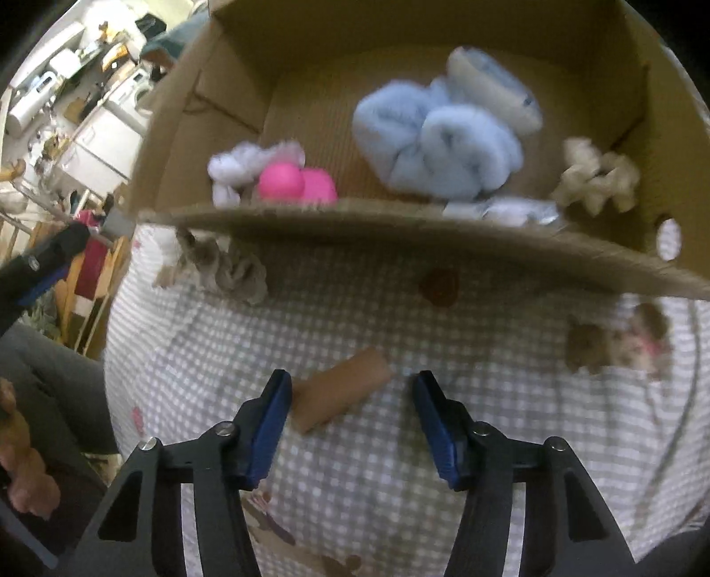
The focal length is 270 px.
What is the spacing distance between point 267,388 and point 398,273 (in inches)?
3.60

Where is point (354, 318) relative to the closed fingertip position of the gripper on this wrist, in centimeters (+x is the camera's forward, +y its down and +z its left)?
(1.7, -3.1, 0.0)

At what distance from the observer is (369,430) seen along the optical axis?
117 millimetres

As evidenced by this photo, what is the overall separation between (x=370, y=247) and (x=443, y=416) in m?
0.103

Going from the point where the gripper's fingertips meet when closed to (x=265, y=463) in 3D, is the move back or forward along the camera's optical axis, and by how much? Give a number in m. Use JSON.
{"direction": "back", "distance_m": 0.052}

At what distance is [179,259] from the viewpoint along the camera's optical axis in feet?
0.694

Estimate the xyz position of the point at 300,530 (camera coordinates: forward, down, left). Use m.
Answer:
(0.105, 0.116, 0.028)

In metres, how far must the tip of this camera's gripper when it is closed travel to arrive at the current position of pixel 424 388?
0.037

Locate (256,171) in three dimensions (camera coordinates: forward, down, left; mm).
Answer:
(162, -93, 66)

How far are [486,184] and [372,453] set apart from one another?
13.6 centimetres

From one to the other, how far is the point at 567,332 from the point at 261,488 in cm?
17.8

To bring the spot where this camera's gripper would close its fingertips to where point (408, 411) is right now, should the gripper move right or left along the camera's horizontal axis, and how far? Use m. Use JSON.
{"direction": "right", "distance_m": 0.024}

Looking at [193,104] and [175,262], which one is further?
[175,262]

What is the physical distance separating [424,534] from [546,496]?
2.54 inches

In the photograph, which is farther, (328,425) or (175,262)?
(175,262)

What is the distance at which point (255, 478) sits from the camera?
0.220 feet

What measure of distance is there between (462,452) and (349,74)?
25.6cm

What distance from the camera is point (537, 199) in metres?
0.124

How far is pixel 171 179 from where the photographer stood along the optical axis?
0.131m

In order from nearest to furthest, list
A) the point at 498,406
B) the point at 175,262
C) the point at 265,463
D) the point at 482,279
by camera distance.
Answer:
the point at 265,463 → the point at 498,406 → the point at 482,279 → the point at 175,262

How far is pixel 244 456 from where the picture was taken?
69 millimetres

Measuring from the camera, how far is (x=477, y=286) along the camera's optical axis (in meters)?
0.133

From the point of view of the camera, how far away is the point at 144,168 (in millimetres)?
111

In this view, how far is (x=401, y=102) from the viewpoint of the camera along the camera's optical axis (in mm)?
109

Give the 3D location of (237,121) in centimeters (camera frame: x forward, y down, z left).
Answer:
(16.4, -14.7, 9.1)

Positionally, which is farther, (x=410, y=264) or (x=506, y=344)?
(x=410, y=264)

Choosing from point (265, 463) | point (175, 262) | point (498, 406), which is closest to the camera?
point (265, 463)
